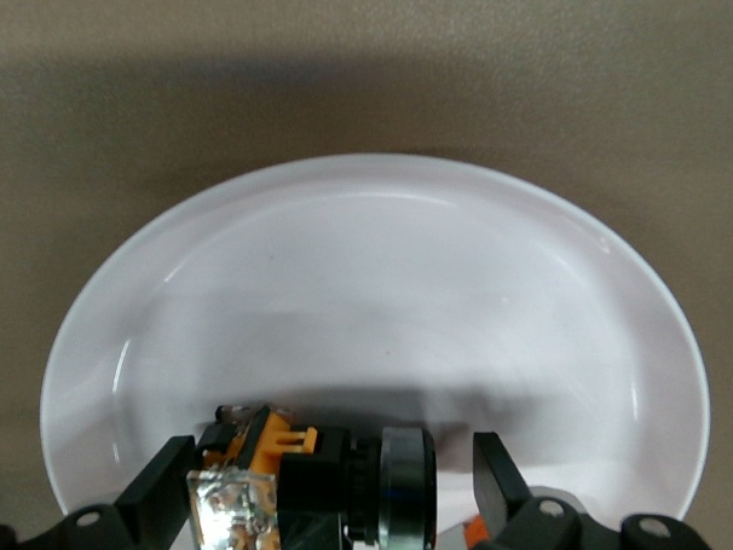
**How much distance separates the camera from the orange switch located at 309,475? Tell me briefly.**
Looks like 12.5 centimeters.

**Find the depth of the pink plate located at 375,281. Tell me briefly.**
12.8 centimeters.

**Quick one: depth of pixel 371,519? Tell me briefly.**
12.7 centimeters.

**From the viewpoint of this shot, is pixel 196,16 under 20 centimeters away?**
Yes

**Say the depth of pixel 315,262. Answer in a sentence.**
The depth is 12.6 centimeters.

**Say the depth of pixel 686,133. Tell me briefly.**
11.6 centimeters.

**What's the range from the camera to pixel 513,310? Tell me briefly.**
Estimated at 13.2 centimeters.

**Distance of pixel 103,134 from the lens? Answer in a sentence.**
I'd say 11.5 centimeters.

